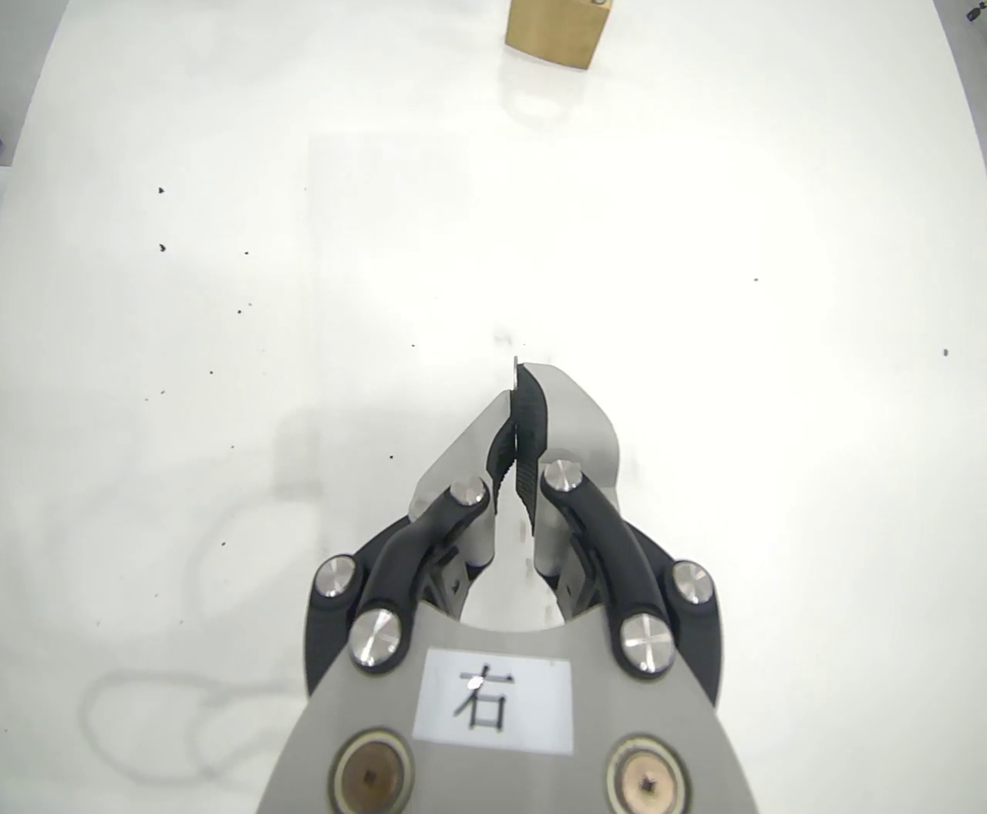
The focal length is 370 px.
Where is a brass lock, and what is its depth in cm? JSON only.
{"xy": [555, 31], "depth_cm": 16.9}
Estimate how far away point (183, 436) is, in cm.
14.6
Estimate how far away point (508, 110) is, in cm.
17.6
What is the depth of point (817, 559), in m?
0.17
